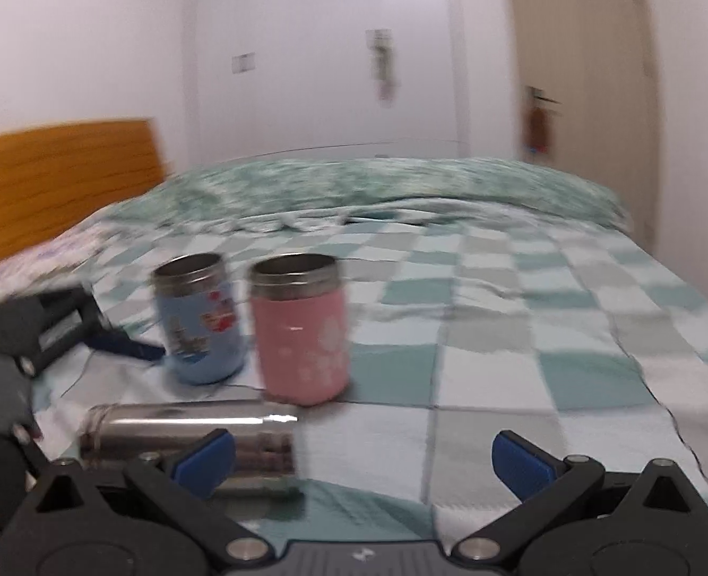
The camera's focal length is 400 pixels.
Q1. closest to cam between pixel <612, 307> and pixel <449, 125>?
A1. pixel <612, 307>

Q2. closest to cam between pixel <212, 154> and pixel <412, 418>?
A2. pixel <412, 418>

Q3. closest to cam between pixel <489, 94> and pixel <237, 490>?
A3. pixel <237, 490>

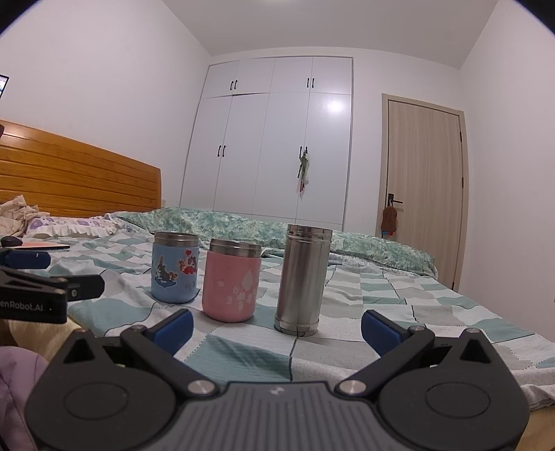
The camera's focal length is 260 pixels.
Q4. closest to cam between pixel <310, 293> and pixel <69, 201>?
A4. pixel <310, 293>

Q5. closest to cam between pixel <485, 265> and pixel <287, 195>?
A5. pixel <485, 265>

